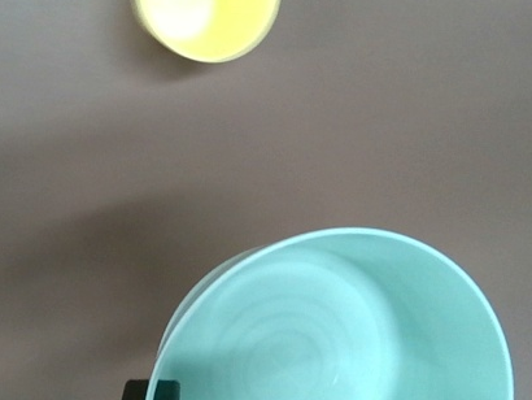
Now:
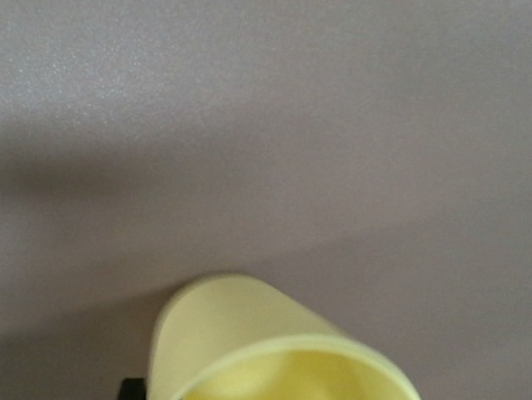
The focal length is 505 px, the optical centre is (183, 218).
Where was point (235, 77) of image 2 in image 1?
out of view
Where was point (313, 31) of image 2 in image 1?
out of view
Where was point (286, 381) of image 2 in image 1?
[221, 26]
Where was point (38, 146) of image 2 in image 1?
out of view
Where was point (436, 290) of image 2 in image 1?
out of view
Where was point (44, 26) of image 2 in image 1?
out of view
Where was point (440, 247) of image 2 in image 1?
out of view
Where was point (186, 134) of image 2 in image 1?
out of view
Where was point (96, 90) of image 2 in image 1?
out of view
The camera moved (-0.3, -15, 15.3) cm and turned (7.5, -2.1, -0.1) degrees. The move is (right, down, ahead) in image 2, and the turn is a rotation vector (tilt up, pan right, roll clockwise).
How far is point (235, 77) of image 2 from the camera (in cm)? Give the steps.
In image 1: out of view, so can't triangulate
Estimated depth ~ 18.6 cm
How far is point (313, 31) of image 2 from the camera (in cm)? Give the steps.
In image 1: out of view, so can't triangulate
Estimated depth ~ 18.9 cm
